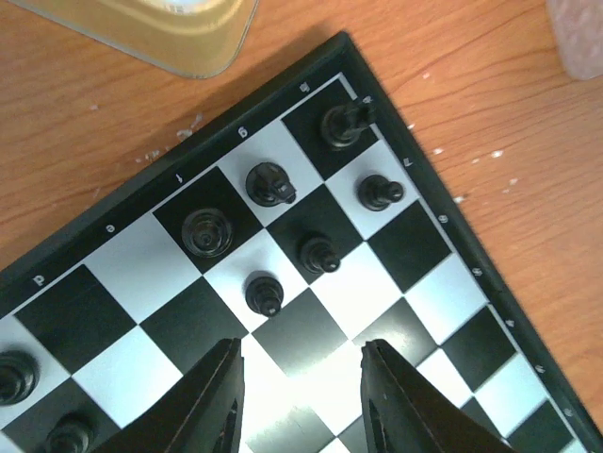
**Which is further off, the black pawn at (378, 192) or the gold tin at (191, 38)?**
The black pawn

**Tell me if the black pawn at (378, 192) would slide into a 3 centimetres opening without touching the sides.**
Yep

